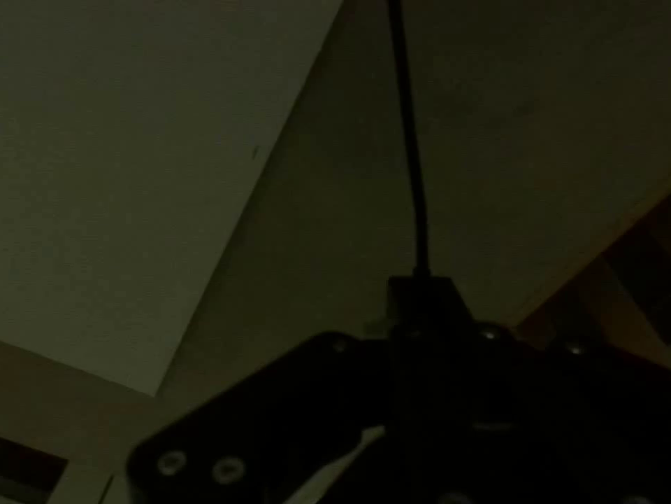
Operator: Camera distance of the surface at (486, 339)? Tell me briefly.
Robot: Roughly 0.125 metres.
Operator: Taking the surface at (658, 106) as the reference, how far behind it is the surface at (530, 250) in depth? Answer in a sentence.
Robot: Depth difference is 0.056 metres.
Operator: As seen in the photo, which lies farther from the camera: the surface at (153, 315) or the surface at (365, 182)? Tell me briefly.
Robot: Probably the surface at (153, 315).
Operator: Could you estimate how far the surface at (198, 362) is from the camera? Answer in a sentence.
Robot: The camera is 0.354 metres from the surface at (198, 362).
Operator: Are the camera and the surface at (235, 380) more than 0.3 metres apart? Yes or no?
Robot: yes
